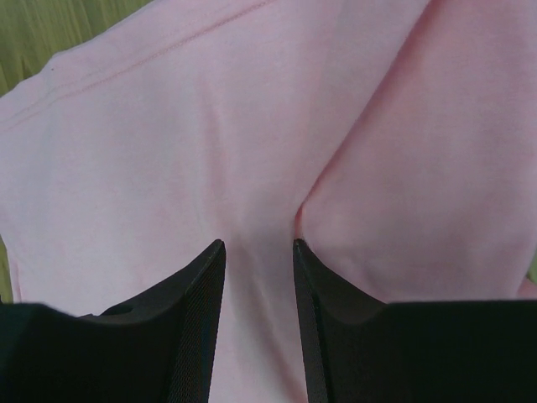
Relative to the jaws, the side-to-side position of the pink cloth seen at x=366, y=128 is 4 cm right.
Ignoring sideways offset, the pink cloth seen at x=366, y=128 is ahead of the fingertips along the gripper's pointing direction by 3 cm.
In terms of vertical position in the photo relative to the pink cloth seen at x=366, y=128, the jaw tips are further down.
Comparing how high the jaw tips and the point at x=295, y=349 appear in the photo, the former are higher.
